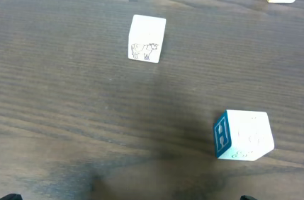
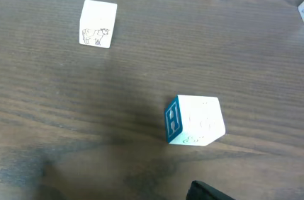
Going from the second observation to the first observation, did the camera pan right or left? left
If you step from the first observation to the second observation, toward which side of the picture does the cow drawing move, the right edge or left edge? left edge
